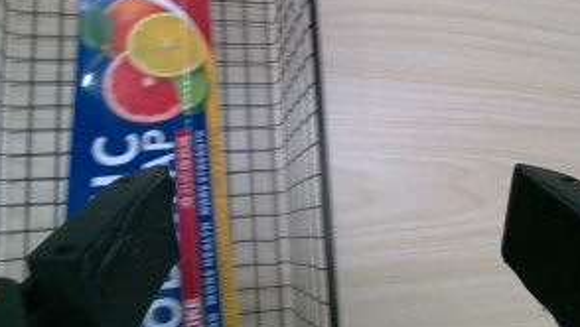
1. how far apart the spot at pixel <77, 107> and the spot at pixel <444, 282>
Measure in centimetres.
22.5cm
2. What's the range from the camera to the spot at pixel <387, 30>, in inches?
11.2in
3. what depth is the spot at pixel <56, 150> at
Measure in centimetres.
22.5cm
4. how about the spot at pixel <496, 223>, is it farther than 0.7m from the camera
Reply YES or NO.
NO
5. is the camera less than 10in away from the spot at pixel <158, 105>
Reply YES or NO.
YES
